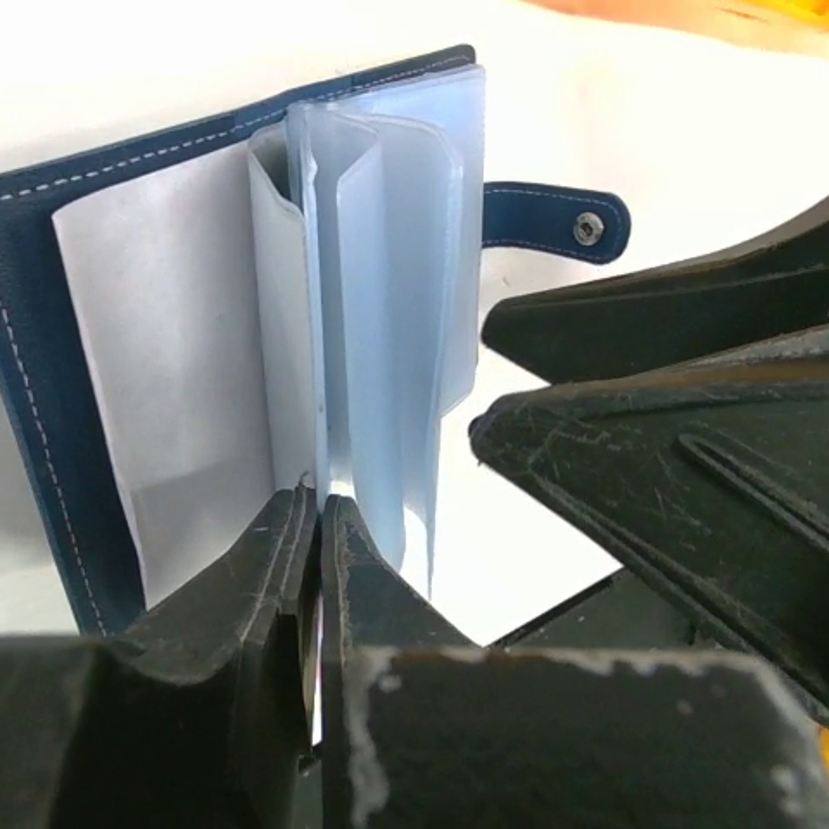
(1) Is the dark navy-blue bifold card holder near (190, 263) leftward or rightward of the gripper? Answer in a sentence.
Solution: To grasp the dark navy-blue bifold card holder near (190, 263), the jaws have to slide left.
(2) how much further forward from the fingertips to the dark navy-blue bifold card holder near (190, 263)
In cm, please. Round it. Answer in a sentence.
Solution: Counting only the direction the gripper points, the dark navy-blue bifold card holder near (190, 263) is ahead of the jaw tips by 6 cm.
